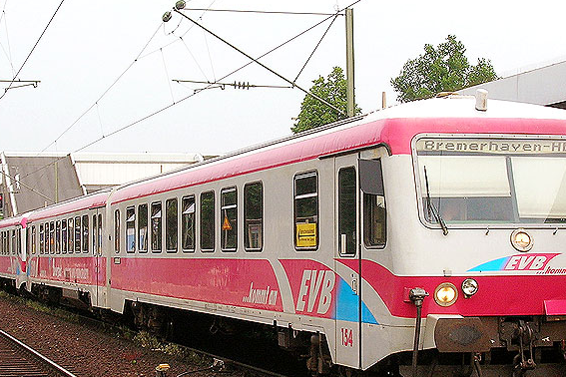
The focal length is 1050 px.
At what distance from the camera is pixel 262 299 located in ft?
42.4

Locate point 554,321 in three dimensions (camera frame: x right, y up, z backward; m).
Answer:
(2.54, -1.25, -9.87)

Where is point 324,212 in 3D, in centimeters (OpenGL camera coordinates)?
(44, -26, -1114)

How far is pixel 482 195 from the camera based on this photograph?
9.93 m

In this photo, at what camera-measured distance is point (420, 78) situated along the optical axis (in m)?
78.7

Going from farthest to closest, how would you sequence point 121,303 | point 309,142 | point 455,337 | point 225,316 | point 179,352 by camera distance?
point 121,303 → point 179,352 → point 225,316 → point 309,142 → point 455,337

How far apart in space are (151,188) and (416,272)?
31.2 ft

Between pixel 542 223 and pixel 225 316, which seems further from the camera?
pixel 225 316

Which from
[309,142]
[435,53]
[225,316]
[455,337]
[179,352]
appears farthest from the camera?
[435,53]

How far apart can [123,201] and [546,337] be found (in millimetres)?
11825

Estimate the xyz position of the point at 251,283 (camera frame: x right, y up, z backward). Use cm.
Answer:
(-40, -120, -1325)

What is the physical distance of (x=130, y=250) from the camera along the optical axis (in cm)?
1968

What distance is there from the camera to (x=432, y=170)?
988 centimetres

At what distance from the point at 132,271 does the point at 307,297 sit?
8.53 m

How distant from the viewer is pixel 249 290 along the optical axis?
1333cm

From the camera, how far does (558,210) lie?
1006 centimetres

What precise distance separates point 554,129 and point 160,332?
1051 centimetres

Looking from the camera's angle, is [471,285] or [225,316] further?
[225,316]

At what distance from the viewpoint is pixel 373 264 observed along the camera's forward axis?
396 inches

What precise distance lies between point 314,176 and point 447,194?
6.46ft

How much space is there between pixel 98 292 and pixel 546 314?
1425 cm

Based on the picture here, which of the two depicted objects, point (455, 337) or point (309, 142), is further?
point (309, 142)

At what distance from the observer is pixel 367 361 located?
1019 cm
